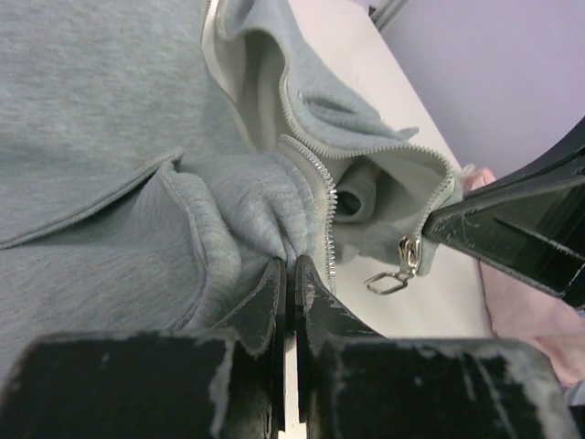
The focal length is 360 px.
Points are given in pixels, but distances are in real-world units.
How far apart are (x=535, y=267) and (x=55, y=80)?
29.7 centimetres

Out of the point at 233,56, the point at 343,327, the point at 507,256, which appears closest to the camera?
the point at 343,327

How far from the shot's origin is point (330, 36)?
0.62 meters

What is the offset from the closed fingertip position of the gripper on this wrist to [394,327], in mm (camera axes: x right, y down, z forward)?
(101, 92, 214)

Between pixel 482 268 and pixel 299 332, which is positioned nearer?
pixel 299 332

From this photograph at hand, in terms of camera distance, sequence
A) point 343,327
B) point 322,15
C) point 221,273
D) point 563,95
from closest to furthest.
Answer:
point 343,327 → point 221,273 → point 563,95 → point 322,15

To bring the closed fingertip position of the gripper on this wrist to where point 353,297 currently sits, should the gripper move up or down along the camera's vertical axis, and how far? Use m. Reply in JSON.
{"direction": "down", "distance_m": 0.059}

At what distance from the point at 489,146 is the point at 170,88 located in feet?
2.00

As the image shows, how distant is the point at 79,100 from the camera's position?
8.79 inches

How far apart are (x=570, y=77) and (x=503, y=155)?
15.1 cm

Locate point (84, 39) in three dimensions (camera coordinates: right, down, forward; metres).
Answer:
(-0.134, -0.112, 0.221)

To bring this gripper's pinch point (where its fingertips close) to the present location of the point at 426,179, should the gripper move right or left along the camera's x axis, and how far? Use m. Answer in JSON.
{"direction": "right", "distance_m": 0.069}

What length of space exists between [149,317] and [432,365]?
12.8 centimetres

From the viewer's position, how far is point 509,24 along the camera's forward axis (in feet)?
2.03

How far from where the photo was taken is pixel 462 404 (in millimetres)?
30

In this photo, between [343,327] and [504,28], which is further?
[504,28]

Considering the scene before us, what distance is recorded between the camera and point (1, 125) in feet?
0.66

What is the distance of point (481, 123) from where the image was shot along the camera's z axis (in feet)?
2.21

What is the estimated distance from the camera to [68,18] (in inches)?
8.46

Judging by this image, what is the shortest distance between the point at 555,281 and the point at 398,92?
1.839 feet

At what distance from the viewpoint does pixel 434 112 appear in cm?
73.9

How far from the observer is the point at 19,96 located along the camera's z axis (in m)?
0.21

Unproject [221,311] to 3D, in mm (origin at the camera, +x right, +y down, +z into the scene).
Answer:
(-29, 35, 135)

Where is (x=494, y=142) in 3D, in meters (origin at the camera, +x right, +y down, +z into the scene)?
(0.367, -0.142, 0.659)

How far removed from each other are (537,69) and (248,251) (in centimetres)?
67.5

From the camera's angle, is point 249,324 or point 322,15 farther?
point 322,15

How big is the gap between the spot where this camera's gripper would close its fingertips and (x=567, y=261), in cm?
14.4
